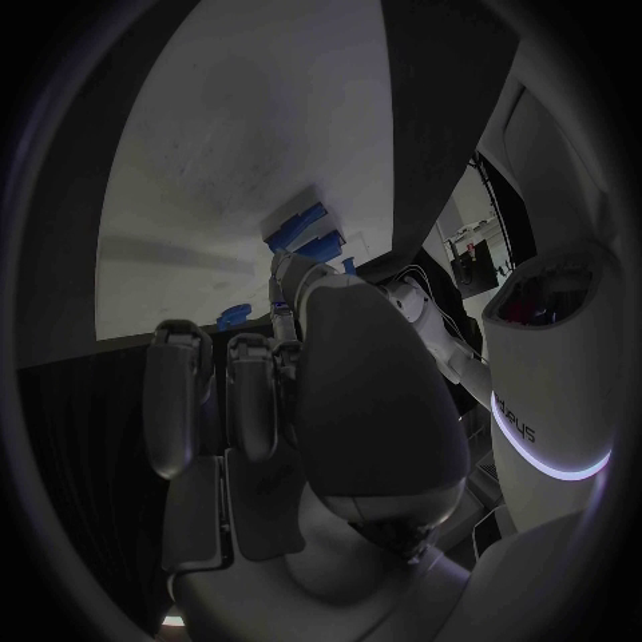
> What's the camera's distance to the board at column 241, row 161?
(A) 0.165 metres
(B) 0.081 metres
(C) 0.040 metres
B
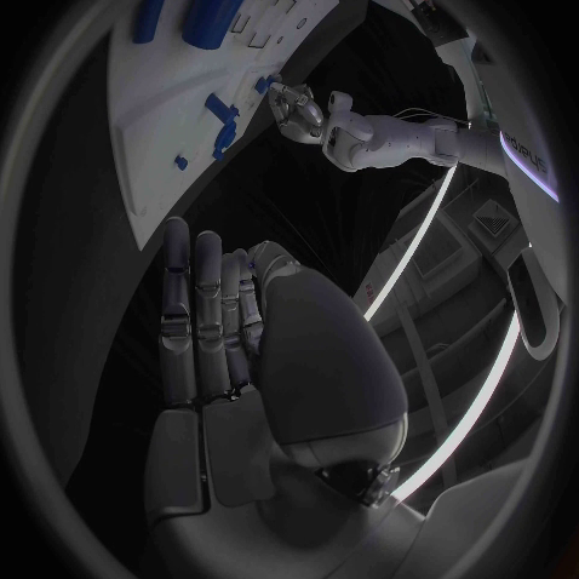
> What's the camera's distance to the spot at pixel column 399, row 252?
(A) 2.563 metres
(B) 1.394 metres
A
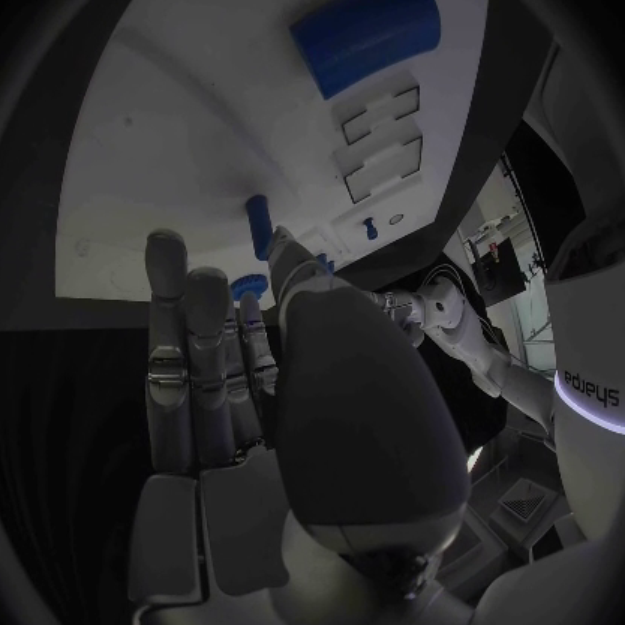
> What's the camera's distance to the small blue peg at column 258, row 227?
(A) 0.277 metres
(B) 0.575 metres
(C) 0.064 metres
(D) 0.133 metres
D
